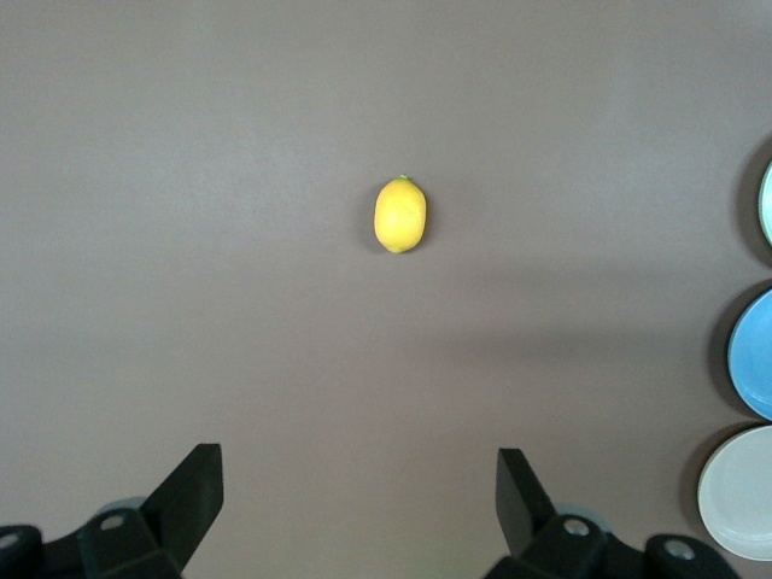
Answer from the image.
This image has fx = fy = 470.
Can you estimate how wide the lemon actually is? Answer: roughly 5.9 centimetres
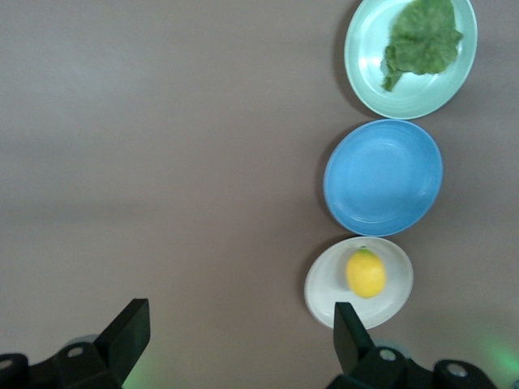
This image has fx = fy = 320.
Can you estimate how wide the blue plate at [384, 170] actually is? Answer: roughly 20.0 centimetres
